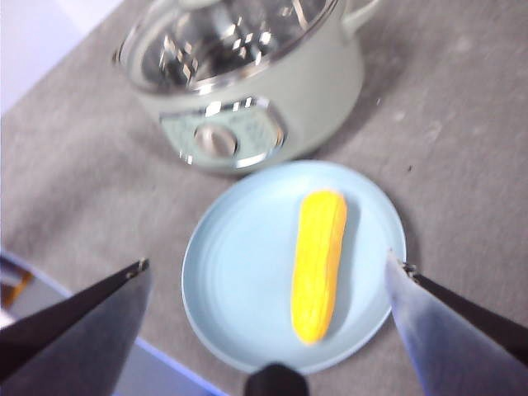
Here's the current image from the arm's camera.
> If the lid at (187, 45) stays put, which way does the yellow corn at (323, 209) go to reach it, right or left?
Left
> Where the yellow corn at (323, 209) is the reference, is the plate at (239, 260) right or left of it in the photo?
Left
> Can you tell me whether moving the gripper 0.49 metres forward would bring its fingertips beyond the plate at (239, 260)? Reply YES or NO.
YES
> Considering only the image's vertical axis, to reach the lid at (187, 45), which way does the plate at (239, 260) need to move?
Up
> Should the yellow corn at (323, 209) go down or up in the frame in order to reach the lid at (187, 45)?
Up
